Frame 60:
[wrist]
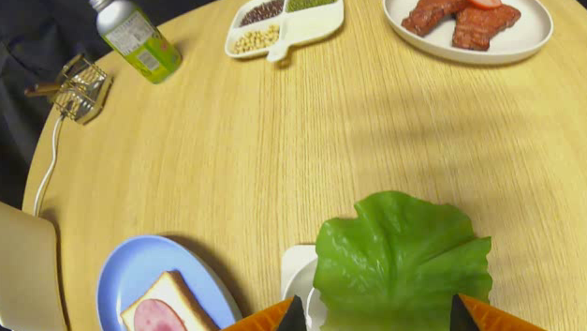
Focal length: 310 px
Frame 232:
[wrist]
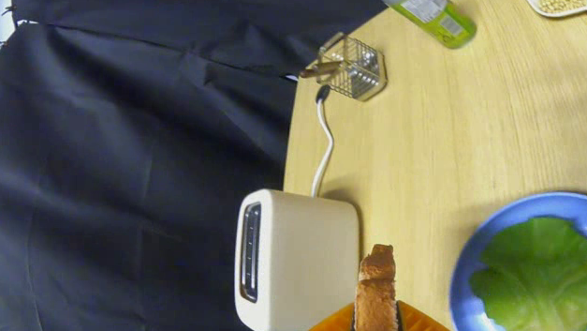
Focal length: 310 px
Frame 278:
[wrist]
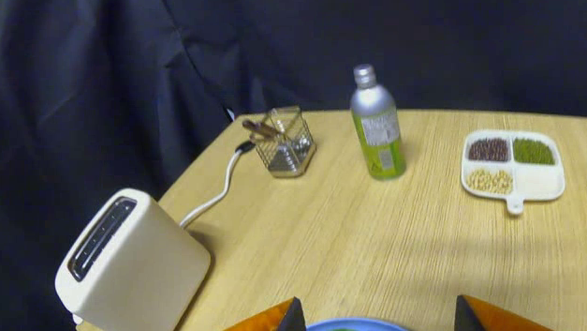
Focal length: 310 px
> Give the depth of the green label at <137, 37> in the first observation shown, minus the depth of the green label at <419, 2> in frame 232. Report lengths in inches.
2.0
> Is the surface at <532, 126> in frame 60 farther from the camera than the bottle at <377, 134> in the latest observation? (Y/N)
N
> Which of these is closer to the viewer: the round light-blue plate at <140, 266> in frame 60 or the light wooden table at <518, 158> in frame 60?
light wooden table
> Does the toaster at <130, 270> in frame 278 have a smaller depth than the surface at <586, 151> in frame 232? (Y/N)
N
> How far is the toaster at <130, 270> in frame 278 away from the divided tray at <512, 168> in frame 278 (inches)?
21.6
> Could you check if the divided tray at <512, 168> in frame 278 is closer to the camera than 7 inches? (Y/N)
N
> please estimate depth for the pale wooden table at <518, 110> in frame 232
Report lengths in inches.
10.6
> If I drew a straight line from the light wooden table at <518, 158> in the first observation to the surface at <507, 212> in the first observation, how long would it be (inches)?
2.2
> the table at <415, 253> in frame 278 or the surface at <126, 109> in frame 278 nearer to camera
table at <415, 253> in frame 278
